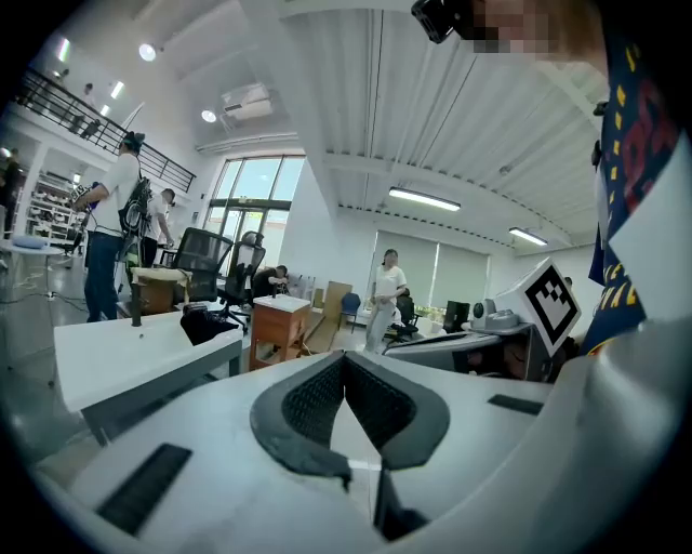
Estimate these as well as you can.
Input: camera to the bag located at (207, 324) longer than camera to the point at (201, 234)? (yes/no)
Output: no
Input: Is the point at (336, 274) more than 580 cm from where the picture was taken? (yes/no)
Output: no
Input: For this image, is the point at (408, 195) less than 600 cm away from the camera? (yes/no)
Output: yes
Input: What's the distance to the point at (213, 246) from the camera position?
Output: 115.8 cm
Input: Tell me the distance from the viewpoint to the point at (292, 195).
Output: 454.3 cm
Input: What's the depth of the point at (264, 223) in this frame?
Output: 455.9 cm
